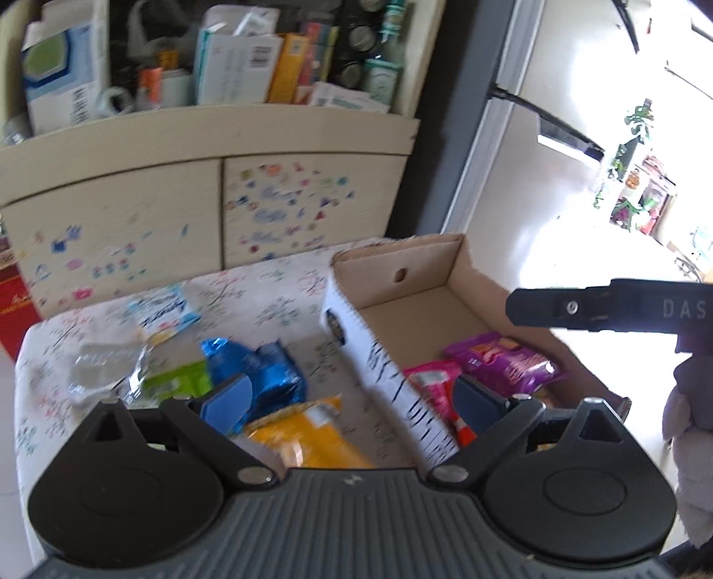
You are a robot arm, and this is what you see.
(1) Can you measure pixel (325, 121) to pixel (570, 396)?
(A) 0.428 m
(B) 0.756 m
(C) 0.243 m
Solution: A
(2) Can you measure pixel (217, 174) to pixel (620, 181)?
(A) 1.760 m
(B) 0.965 m
(C) 5.861 m
(D) 3.212 m
Solution: D
(3) Can you measure pixel (227, 477) to pixel (195, 91)?
(A) 0.564 m
(B) 1.426 m
(C) 0.897 m
(D) 0.355 m
Solution: D
